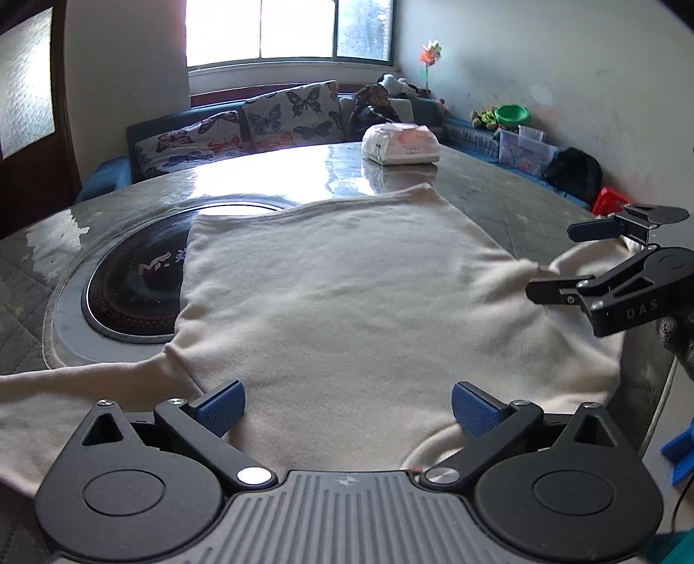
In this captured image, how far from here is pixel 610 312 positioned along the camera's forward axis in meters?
0.123

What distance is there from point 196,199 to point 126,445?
15.40 inches

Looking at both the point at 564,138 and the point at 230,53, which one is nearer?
the point at 564,138

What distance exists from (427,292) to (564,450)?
17.3 cm

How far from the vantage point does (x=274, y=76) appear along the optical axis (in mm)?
2054

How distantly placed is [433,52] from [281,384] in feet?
9.164

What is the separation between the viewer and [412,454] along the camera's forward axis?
0.420 ft

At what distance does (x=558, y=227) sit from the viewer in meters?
0.355

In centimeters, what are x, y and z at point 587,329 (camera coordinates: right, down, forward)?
(18.2, 1.8, 19.7)

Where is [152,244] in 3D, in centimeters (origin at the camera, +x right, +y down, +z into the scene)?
(-20.5, -6.4, 28.9)

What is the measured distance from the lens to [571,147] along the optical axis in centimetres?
146.2

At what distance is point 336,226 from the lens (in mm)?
302

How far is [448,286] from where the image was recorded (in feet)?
0.759

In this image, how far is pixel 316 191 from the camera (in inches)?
15.49

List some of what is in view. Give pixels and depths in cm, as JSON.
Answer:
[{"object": "cream sweatshirt", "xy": [347, 304], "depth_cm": 21.3}, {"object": "dark hotplate", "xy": [130, 278], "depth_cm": 24.4}, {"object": "round table", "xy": [521, 208], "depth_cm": 39.2}, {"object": "tissue pack", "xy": [399, 145], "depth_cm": 48.4}]

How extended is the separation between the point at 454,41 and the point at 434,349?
114.96 inches

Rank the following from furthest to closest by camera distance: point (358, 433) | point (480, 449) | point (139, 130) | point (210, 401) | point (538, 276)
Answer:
1. point (139, 130)
2. point (538, 276)
3. point (358, 433)
4. point (210, 401)
5. point (480, 449)

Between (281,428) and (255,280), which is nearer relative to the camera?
(281,428)
